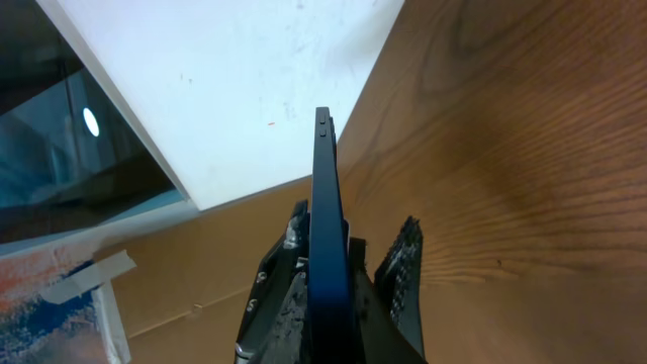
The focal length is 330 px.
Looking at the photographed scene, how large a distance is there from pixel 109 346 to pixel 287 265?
82.7cm

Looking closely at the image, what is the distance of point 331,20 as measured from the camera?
0.384 meters

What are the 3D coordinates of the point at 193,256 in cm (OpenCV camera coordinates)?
(-32.2, 19.3, 83.1)

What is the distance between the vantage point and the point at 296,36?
0.390 m

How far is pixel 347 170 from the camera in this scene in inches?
29.63

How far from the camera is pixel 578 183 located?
0.898 feet

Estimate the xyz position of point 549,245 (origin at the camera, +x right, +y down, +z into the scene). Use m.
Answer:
(0.225, 0.064, 0.319)

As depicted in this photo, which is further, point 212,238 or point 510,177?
point 212,238

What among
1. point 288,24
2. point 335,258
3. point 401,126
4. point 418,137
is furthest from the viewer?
point 401,126

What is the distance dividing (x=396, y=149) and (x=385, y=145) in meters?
0.031

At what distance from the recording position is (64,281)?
0.779 meters

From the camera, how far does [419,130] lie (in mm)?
457

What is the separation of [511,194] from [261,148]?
44.3 centimetres

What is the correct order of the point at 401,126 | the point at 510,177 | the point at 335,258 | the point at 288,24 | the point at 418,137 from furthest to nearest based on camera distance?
1. the point at 401,126
2. the point at 418,137
3. the point at 288,24
4. the point at 510,177
5. the point at 335,258

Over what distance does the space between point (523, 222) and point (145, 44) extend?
1.417 feet

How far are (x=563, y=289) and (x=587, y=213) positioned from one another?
3.62 inches

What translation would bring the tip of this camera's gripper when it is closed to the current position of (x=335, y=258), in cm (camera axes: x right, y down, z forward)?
(0.4, -1.5, -1.0)

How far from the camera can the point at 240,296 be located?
0.810 metres

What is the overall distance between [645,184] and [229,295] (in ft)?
2.584

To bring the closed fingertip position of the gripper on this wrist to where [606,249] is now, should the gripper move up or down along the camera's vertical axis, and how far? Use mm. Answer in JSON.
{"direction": "down", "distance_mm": 22}

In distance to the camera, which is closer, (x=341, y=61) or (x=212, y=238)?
(x=341, y=61)

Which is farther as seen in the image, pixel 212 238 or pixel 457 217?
pixel 212 238

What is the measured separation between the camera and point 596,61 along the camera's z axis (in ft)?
0.772

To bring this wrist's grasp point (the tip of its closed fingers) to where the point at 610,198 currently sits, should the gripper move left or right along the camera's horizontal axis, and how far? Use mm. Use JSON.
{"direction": "right", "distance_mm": 228}

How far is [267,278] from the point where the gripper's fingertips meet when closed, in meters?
0.098

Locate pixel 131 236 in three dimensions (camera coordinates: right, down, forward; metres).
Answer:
(-0.481, 0.142, 0.833)

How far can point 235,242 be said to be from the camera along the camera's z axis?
0.851 meters
